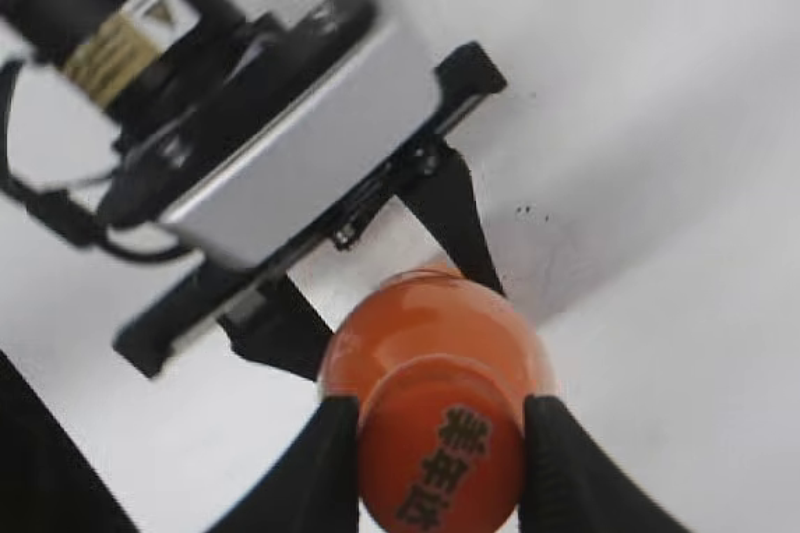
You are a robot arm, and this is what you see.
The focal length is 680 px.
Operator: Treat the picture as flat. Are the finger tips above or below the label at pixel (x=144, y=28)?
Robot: below
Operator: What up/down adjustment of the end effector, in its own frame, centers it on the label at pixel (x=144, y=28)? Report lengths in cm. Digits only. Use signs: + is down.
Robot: -6.5
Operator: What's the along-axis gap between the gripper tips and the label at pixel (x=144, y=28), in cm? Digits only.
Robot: 11.5
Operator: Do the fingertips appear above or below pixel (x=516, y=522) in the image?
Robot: above
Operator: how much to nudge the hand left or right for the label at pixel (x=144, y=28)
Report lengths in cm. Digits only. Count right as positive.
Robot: -8.3
